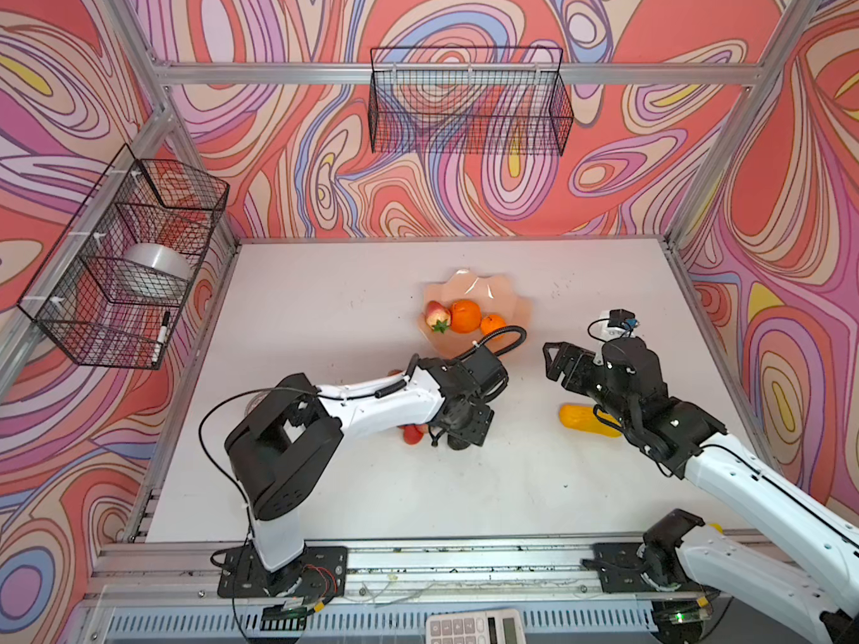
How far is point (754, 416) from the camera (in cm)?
97.4
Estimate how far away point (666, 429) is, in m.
0.566
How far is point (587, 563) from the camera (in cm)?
74.9
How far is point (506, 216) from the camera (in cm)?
122.7
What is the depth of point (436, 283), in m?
1.089
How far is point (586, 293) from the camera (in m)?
1.126
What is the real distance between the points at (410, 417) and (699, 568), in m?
0.438
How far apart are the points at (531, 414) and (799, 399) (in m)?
0.485
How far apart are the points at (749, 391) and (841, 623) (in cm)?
60.5
